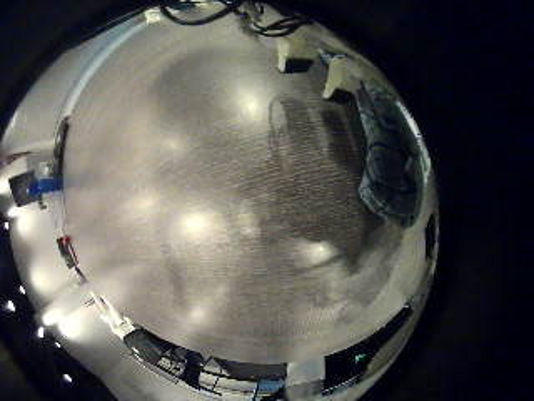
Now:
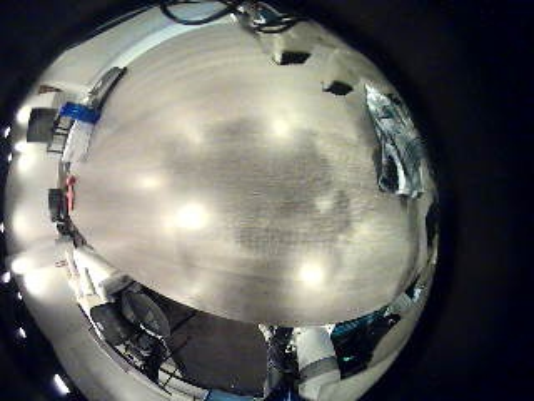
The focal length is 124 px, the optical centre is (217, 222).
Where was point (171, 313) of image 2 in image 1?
hidden
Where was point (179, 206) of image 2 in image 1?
[121, 276]
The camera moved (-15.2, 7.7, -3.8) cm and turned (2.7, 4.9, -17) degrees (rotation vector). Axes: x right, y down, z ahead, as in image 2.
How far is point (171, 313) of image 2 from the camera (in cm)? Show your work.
Match in image 1: hidden, so can't triangulate
Depth: about 132.5 cm
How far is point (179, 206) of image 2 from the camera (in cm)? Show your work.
Match in image 1: (121, 276)
Lens distortion: too large to triangulate
Depth: about 19.9 cm
